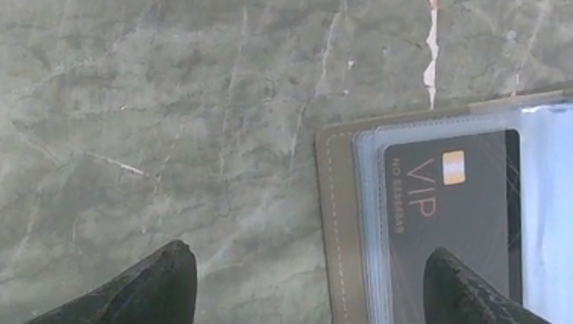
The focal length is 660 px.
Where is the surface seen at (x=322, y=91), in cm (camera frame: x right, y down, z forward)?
(1.2, -2.3, 21.4)

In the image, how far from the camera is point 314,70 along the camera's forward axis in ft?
0.70

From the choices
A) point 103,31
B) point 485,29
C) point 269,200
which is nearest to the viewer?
point 103,31

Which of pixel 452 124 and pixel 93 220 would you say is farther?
pixel 452 124

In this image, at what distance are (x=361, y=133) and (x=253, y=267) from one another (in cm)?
5.6

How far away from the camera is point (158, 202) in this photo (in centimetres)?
20.0

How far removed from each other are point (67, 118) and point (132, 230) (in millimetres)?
37

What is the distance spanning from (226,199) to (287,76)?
0.04 metres

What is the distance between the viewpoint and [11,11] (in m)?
0.18

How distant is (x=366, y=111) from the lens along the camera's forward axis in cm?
22.0

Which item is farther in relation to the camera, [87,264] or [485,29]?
[485,29]

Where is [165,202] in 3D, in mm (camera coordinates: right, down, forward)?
(-36, 12, 201)

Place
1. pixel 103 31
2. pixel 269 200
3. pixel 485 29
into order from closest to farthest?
pixel 103 31 < pixel 269 200 < pixel 485 29

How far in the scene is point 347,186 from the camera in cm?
21.9

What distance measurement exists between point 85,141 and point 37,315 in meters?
0.05

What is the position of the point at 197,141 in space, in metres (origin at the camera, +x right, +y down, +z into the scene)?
(-0.027, -0.006, 0.202)

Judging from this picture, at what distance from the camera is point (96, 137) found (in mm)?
192

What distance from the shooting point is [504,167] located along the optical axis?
225 mm

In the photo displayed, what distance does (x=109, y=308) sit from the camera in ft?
0.34

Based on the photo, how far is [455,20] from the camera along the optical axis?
0.749 feet

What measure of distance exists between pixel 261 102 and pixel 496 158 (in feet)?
0.28

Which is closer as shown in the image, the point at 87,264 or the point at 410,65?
the point at 87,264

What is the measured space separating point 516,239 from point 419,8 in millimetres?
89
